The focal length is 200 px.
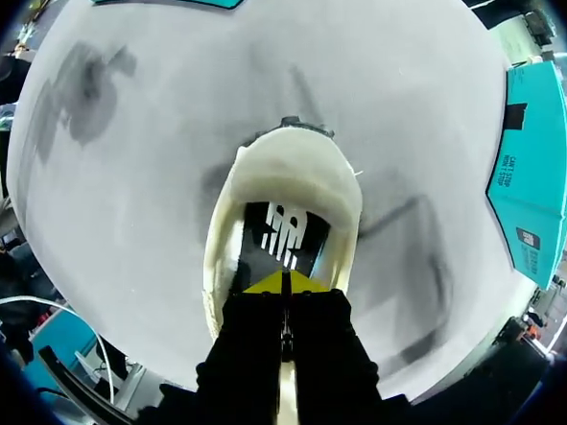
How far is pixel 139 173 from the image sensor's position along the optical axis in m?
0.16

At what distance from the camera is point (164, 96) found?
0.14m

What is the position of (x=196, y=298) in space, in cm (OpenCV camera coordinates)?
(-9.7, 9.8, 19.9)

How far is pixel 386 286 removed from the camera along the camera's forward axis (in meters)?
0.20

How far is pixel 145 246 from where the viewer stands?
0.18 metres

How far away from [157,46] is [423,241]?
1.193 ft

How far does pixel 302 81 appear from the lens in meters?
0.15

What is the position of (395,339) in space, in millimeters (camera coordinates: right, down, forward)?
(169, 198, 232)

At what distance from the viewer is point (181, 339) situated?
22.0 cm

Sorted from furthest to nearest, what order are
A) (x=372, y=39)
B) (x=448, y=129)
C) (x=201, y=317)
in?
(x=201, y=317) > (x=448, y=129) > (x=372, y=39)

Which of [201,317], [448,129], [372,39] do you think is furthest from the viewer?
[201,317]

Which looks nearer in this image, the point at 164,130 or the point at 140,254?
the point at 164,130

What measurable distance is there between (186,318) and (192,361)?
0.364 feet

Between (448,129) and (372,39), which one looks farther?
(448,129)

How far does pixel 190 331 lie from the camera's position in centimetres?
21.5

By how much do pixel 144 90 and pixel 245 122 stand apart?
119 millimetres

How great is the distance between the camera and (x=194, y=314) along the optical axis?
0.676ft

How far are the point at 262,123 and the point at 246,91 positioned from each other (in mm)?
33

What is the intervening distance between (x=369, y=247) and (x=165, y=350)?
1.113 feet

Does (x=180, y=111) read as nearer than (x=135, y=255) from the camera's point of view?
Yes

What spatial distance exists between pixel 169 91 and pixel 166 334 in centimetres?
30.6

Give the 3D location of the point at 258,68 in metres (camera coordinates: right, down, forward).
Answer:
(-0.022, -0.124, 0.143)

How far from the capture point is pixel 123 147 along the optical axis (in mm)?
155
